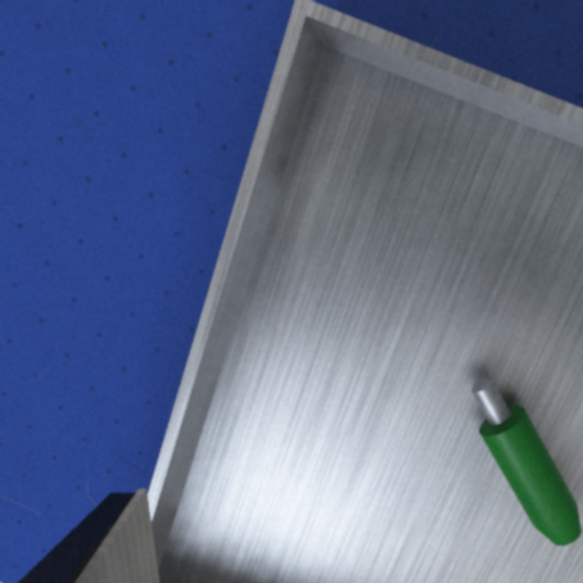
I want to point straight at the point at column 412, row 28. In my camera view, up or down?
A: up B: down
A
How much further along its pointing direction must the tool tip go to reach the level of the tray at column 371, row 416?
A: 0.062 m B: 0.039 m C: 0.024 m D: 0.015 m
A
Would lining up on the tray mean heading right?
A: Yes B: No
B
Test item: indicate whether the plug is located left or right of the gripper.
A: right B: left
A
How much approach distance remains between the fingertips and the plug?
A: 0.050 m B: 0.109 m C: 0.023 m
A
How much do the fingers need to go left or right to get in line with the point at column 412, row 28? [meters]
0.004 m left
